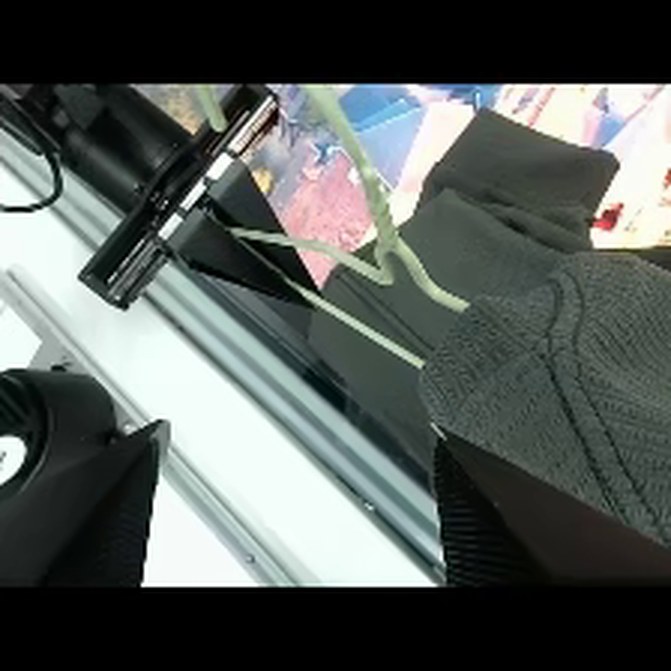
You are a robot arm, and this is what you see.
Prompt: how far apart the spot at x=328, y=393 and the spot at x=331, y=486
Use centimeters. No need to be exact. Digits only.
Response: 7

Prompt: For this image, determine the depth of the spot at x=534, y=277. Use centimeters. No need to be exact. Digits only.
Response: 38

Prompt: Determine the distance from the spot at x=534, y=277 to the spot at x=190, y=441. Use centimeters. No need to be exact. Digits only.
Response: 34

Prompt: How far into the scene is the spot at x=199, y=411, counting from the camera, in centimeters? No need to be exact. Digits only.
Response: 60

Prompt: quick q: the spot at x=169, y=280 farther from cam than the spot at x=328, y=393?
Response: Yes

